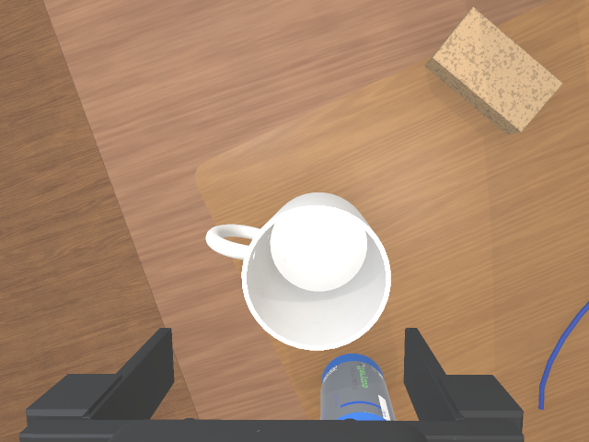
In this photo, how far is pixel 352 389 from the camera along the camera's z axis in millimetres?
314

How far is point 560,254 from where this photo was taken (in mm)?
348

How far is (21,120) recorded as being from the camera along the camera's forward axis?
4.118 ft

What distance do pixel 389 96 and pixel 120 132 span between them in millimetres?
233

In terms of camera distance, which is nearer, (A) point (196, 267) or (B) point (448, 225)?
(B) point (448, 225)

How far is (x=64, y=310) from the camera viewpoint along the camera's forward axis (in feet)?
4.360

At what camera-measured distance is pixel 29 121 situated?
125.4 centimetres

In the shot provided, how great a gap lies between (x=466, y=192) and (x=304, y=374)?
0.717ft

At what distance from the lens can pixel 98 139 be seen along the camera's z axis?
365 millimetres

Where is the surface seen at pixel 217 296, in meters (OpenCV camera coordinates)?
(-0.069, 0.069, 0.377)

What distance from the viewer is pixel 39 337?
1348mm

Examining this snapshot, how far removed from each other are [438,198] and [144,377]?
28.9 centimetres

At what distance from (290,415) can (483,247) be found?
236 millimetres

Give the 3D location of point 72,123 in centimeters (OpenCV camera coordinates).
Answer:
(-65.6, -28.7, 124.5)

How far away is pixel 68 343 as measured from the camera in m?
1.344
